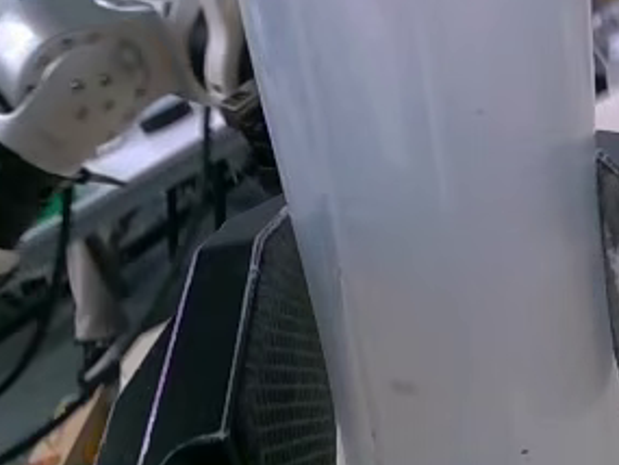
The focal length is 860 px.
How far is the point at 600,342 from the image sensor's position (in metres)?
0.088

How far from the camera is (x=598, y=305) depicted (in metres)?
0.086

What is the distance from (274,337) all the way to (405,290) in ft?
0.049

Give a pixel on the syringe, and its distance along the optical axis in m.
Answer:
[426, 183], 0.078 m

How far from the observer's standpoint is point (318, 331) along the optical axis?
0.090 metres

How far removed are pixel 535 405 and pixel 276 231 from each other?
3.2 cm

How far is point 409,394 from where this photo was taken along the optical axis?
0.090 metres

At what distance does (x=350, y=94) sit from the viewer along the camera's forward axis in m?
0.077

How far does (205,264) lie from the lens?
79 millimetres

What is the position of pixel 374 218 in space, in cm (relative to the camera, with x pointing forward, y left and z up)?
(8.1, -0.6, 0.1)

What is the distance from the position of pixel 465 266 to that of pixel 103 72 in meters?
0.277

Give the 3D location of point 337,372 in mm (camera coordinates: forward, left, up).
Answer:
(90, -3, -14)

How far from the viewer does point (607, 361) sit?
0.292 ft

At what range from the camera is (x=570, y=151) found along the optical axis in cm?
8.0

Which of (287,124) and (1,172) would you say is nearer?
(287,124)
